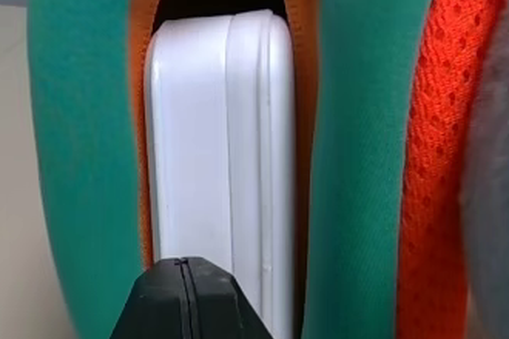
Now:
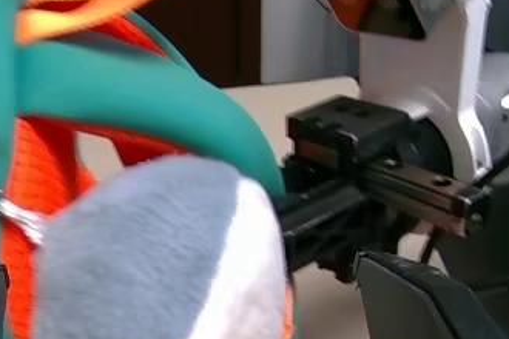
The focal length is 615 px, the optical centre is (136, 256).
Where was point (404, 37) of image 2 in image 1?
out of view
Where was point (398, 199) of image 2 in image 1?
out of view
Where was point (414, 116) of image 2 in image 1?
out of view
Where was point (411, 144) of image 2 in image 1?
out of view
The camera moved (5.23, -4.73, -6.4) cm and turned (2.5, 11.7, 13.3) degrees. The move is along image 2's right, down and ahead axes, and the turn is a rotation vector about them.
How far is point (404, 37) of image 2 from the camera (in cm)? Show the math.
Same point in image 1: out of view, so can't triangulate
Depth ≈ 22.2 cm
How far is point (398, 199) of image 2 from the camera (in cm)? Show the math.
Same point in image 1: out of view, so can't triangulate
Depth ≈ 21.5 cm
